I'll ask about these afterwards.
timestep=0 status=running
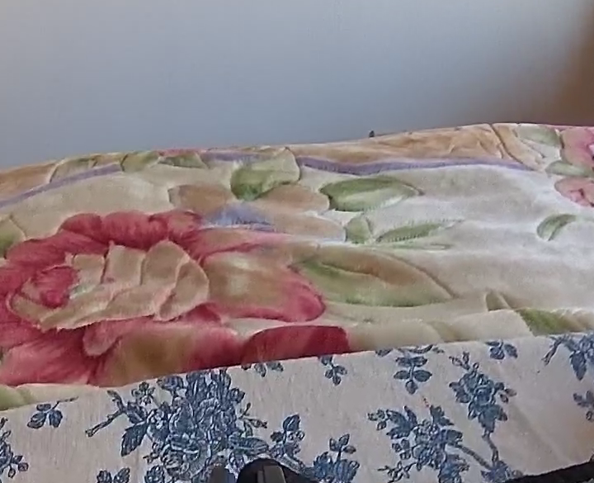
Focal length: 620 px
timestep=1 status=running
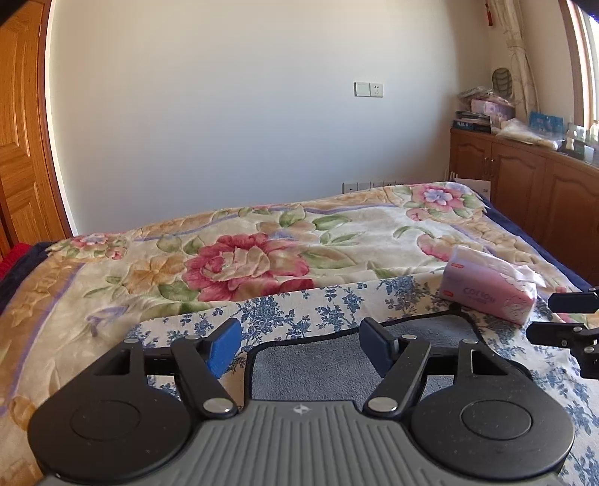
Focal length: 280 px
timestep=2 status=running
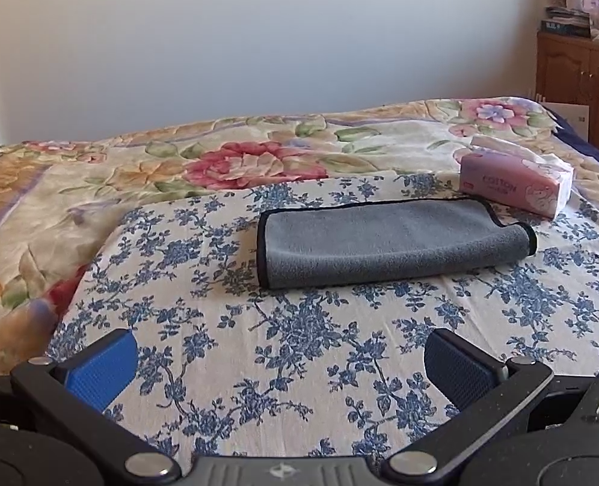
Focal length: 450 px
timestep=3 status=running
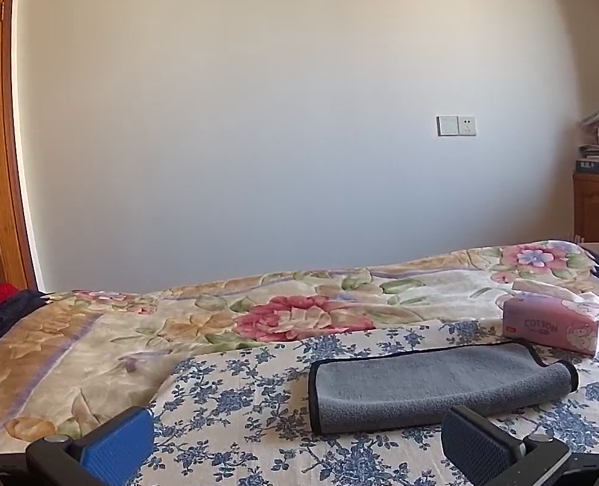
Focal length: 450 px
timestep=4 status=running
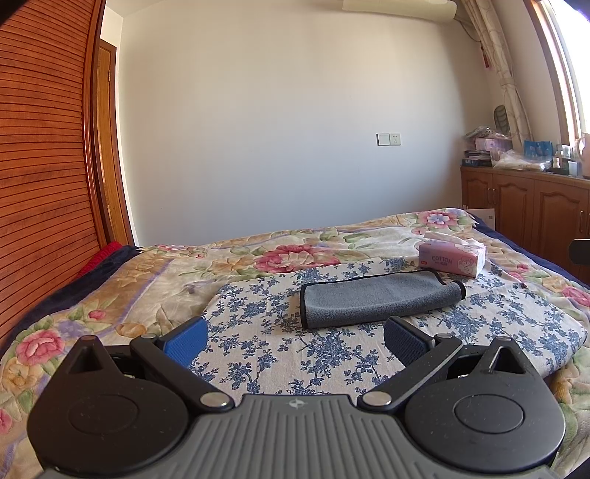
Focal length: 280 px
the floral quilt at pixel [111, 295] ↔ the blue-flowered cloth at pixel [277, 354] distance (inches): 20.8
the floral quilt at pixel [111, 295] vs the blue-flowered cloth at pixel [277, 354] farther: floral quilt
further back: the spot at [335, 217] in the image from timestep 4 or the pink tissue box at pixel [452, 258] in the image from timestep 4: spot at [335, 217] in the image from timestep 4
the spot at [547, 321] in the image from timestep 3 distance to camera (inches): 21.9
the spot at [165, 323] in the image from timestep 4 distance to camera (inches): 21.4
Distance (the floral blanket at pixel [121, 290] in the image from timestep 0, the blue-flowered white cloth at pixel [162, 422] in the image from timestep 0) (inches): 7.4
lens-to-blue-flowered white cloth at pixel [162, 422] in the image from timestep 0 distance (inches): 10.2
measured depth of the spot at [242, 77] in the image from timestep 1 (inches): 47.5
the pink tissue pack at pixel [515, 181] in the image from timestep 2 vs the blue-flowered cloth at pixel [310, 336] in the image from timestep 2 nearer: blue-flowered cloth
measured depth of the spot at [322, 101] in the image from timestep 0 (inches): 57.3
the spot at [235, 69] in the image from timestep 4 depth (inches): 59.9
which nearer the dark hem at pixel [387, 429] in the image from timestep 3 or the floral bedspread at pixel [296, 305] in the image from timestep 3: dark hem
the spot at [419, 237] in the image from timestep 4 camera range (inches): 36.0
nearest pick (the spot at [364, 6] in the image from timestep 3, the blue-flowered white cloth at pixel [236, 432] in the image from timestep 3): blue-flowered white cloth at pixel [236, 432] in the image from timestep 3
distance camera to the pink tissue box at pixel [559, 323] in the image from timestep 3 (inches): 21.3
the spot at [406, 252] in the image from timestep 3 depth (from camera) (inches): 73.8
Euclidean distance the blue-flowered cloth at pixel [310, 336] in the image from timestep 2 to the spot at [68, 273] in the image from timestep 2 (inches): 13.6
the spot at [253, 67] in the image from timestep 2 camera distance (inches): 66.6
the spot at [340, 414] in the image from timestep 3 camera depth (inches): 16.2
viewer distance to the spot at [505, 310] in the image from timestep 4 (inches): 14.8
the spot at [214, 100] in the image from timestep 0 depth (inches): 55.2
